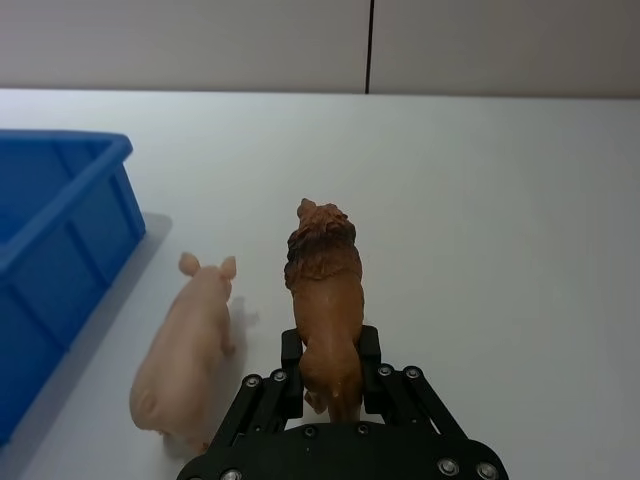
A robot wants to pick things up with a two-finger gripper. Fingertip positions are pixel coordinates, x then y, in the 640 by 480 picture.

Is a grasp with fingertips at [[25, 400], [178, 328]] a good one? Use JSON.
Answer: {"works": false, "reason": "finger_hits_object"}

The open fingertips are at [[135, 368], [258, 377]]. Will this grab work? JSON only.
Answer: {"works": true}

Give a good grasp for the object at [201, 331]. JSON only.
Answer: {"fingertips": [[123, 385], [266, 325]]}

